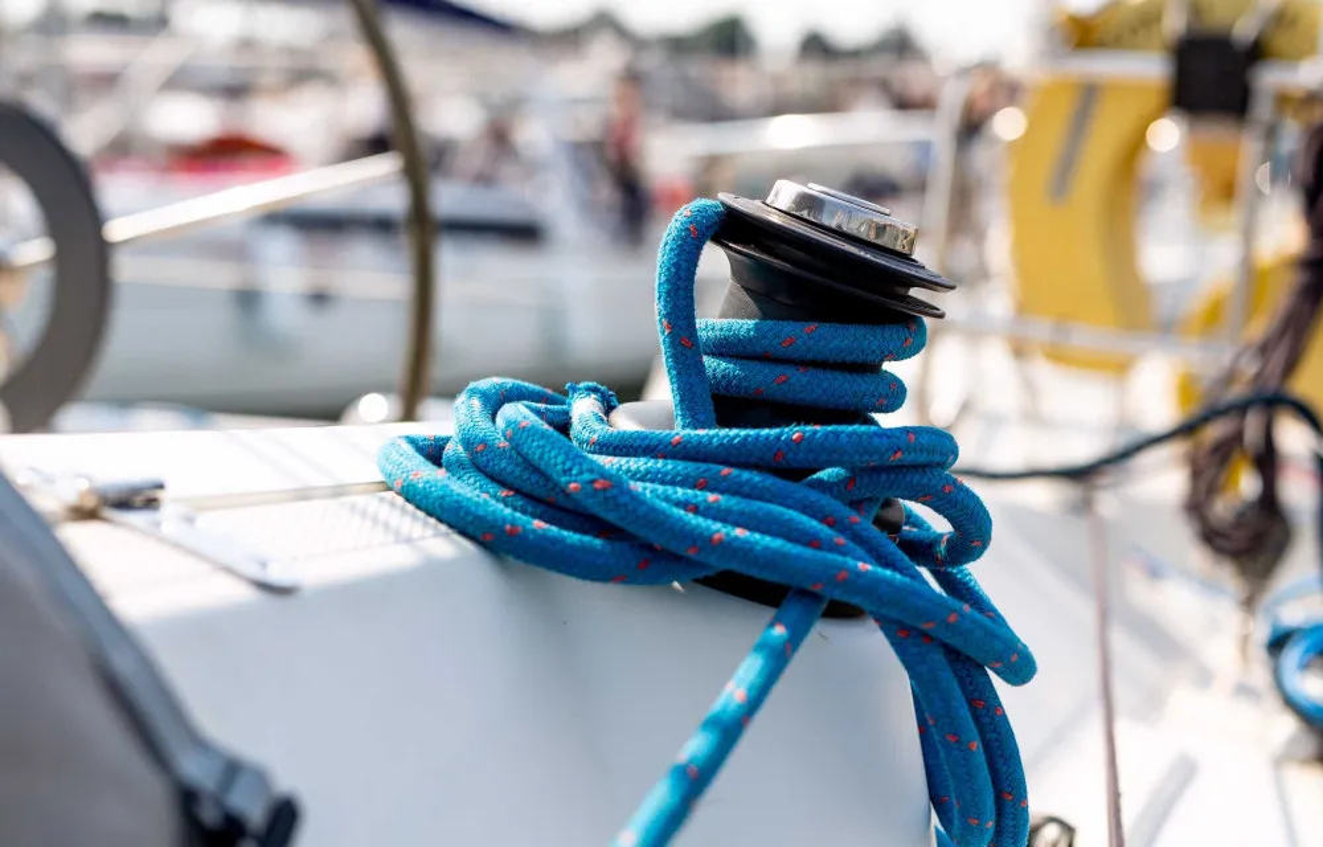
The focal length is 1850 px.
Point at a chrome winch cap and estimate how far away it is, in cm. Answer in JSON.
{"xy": [844, 215], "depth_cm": 87.9}
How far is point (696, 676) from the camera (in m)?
0.882
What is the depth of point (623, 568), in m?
0.859
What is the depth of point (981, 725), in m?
0.881
